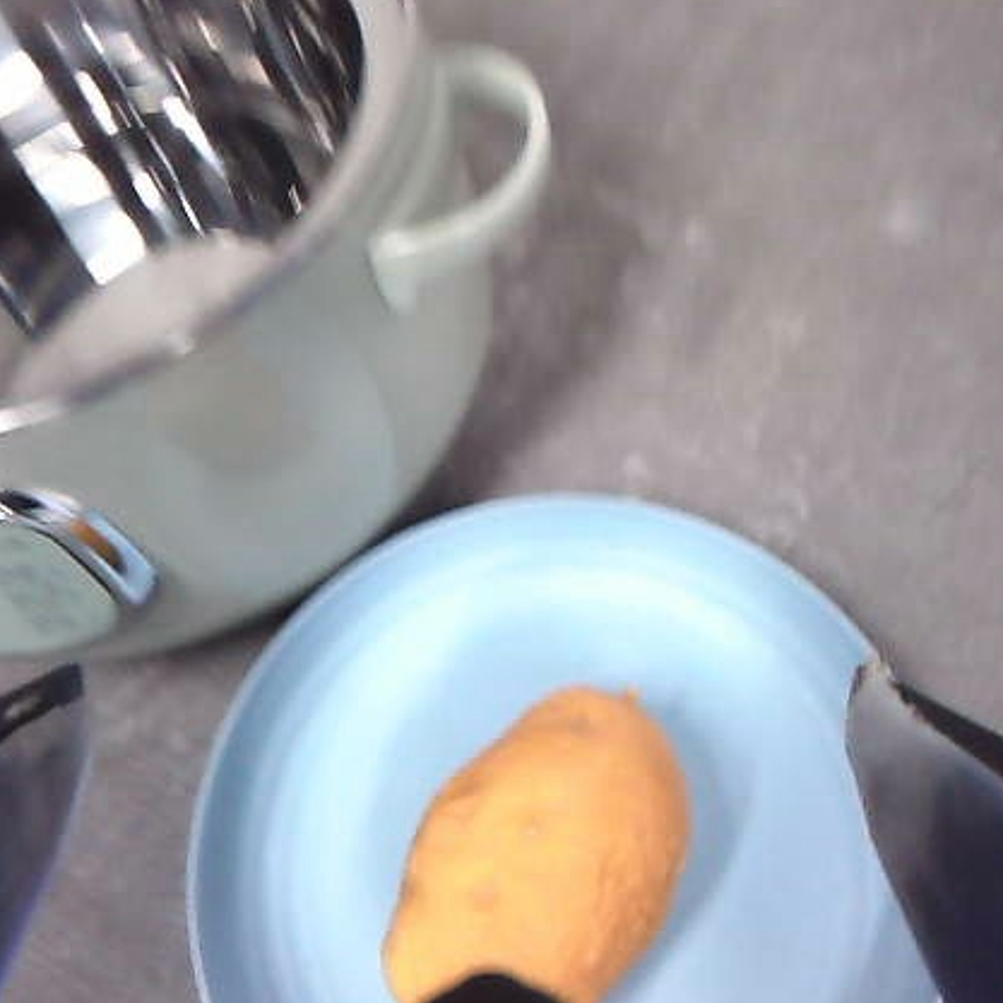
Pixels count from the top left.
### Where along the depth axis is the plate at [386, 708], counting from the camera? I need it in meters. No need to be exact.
About 0.33 meters.

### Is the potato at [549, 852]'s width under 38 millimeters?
No.

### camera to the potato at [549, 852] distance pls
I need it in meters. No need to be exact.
The camera is 0.25 meters from the potato at [549, 852].

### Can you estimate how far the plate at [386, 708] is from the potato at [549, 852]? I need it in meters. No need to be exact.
approx 0.09 meters

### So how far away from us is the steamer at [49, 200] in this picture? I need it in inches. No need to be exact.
Estimated at 16 inches.

